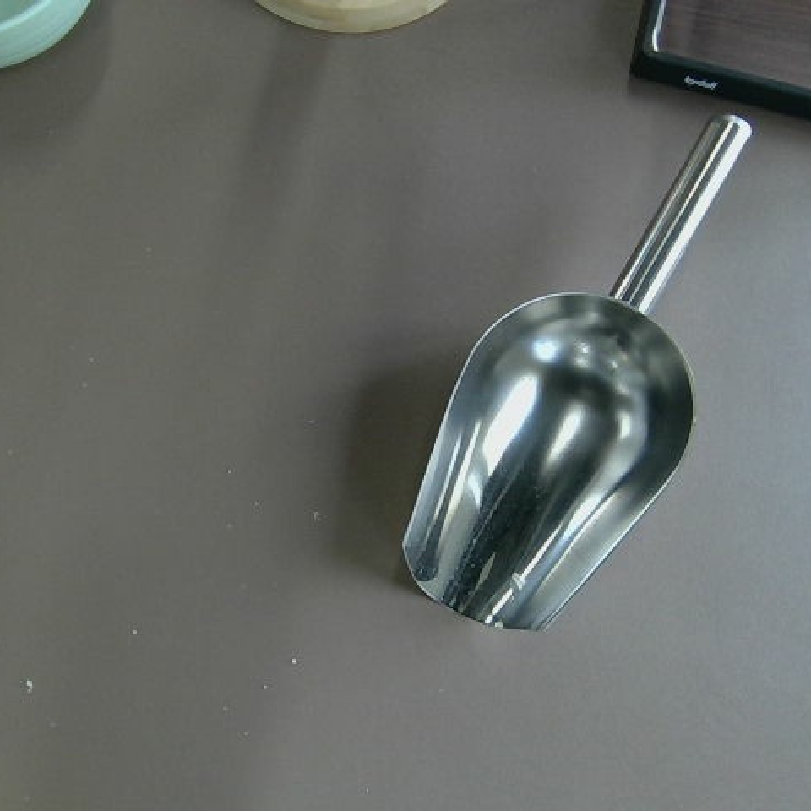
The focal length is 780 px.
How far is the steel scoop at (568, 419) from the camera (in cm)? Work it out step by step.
Physical span ≈ 23.0 cm
Endpoints: (476, 619), (706, 125)
Span in the image = sqrt((706 - 476)^2 + (619 - 125)^2) = 545 px
Distance from the camera = focal length * physical span / span in the image = 780 * 23.0 / 545 = 32.9 cm
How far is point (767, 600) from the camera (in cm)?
34.6
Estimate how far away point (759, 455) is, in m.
0.36
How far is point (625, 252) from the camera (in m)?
0.37
